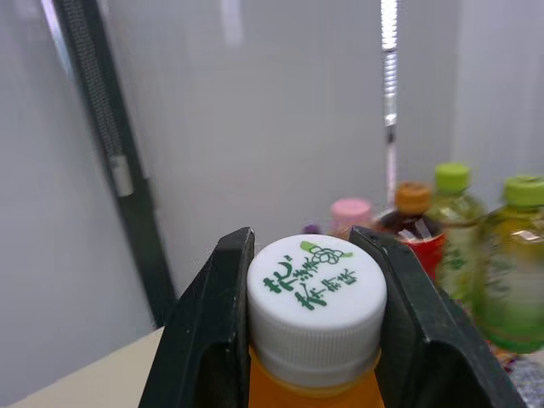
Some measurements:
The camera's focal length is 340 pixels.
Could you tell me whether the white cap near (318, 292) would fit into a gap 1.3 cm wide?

no

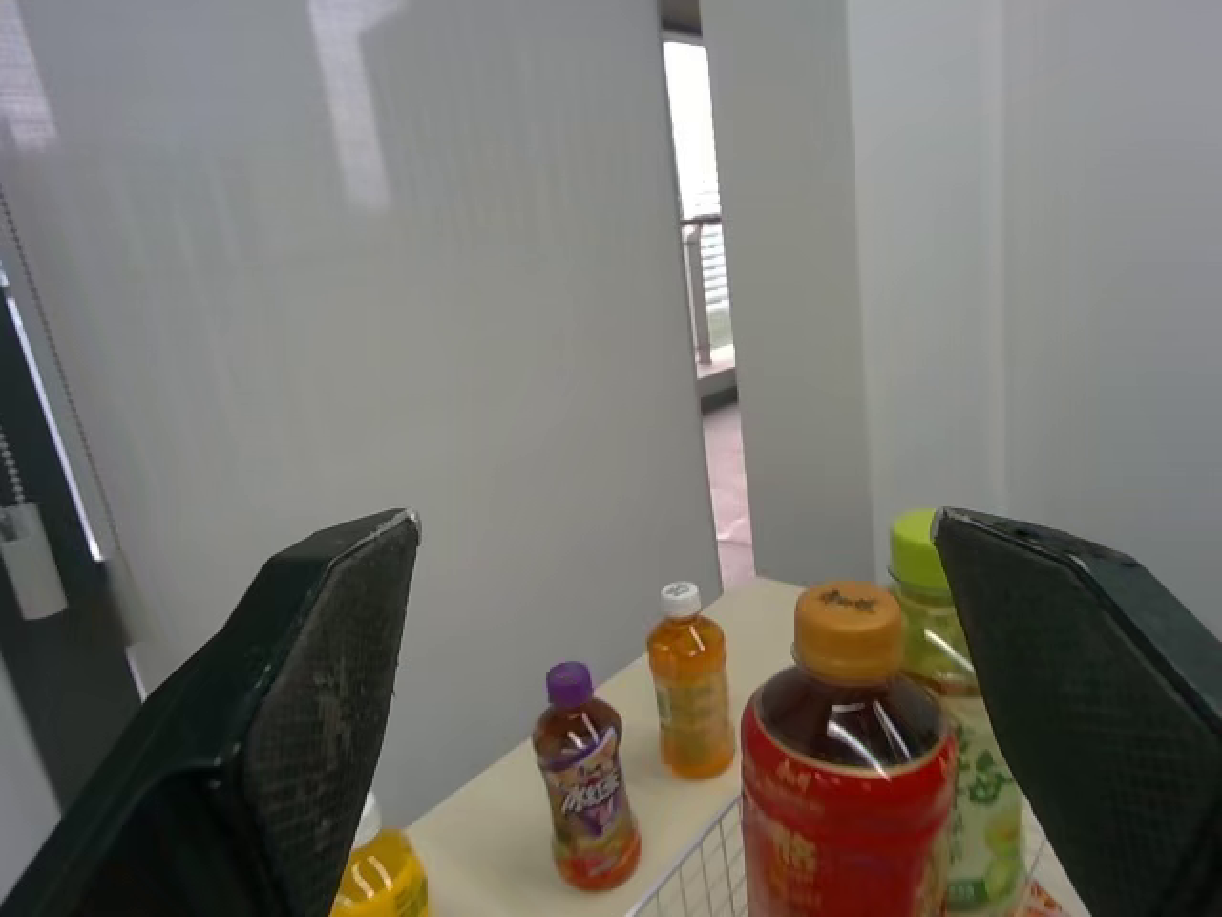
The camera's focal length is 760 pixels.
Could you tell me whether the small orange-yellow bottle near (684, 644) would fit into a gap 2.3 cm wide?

no

